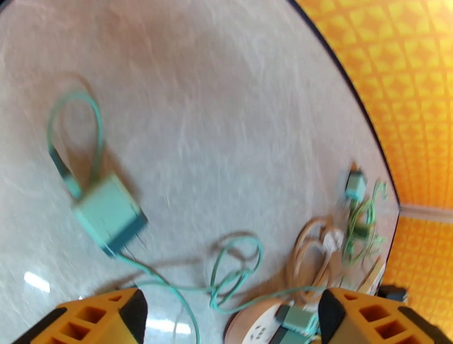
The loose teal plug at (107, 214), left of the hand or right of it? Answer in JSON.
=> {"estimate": "left"}
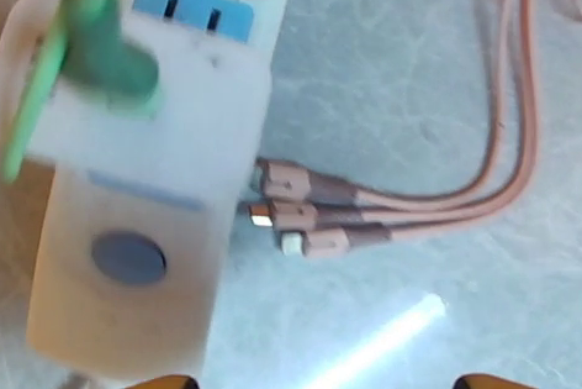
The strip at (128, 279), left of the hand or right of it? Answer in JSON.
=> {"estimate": "left"}
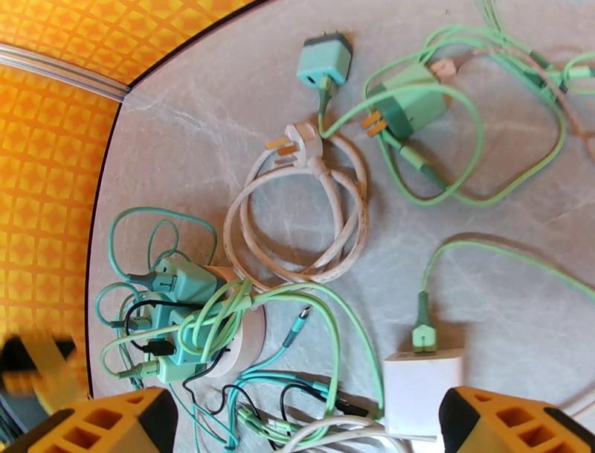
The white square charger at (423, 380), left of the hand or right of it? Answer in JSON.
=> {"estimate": "right"}
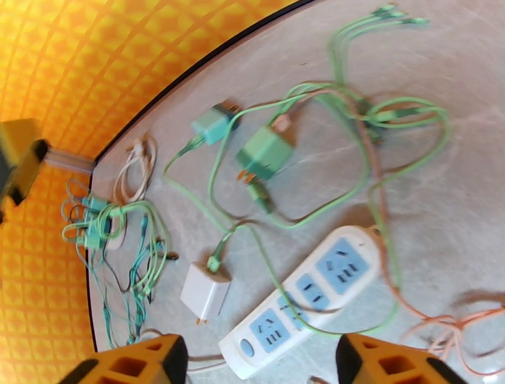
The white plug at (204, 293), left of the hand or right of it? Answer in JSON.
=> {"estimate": "left"}
